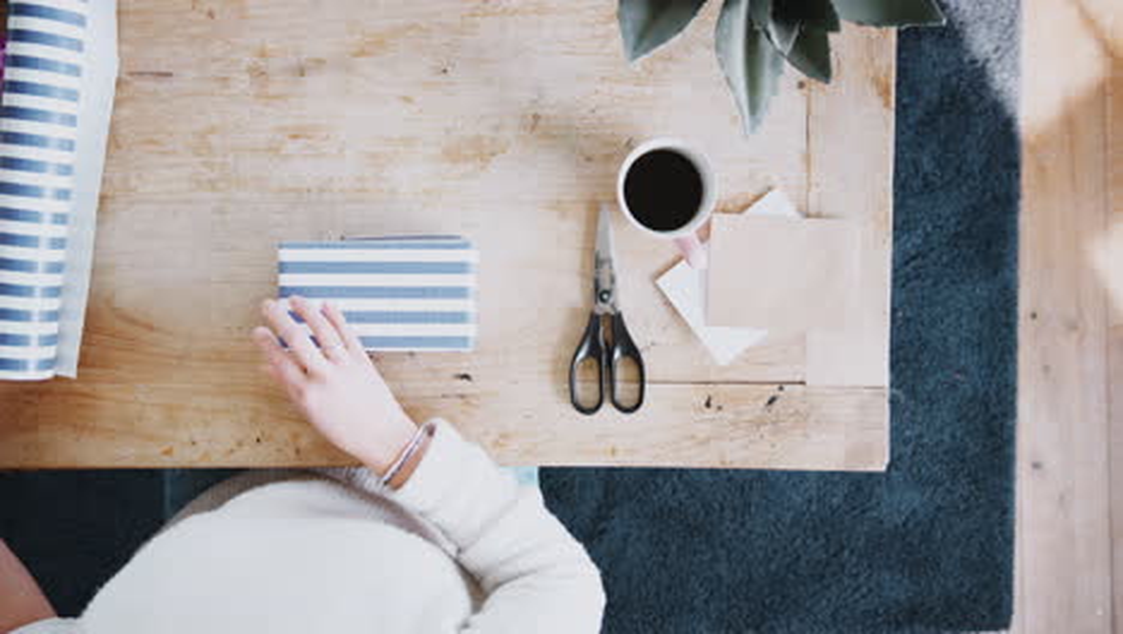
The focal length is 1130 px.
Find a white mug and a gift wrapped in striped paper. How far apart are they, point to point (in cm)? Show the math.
White mug: pixel (699, 214), depth ≈ 102.7 cm
Gift wrapped in striped paper: pixel (389, 289), depth ≈ 107.0 cm
Offset in the image plane ≈ 29.6 cm
Depth offset = 107.0 − 102.7 = 4.3 cm
Distance = √(offset in the image plane² + depth offset²) = √(29.6² + 4.3²) = 29.9 cm
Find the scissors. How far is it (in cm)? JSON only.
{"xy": [605, 335], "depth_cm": 110.7}
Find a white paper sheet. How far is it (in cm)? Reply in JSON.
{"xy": [694, 294], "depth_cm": 110.5}
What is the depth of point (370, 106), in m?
1.121
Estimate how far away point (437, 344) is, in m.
1.073
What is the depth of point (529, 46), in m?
1.114
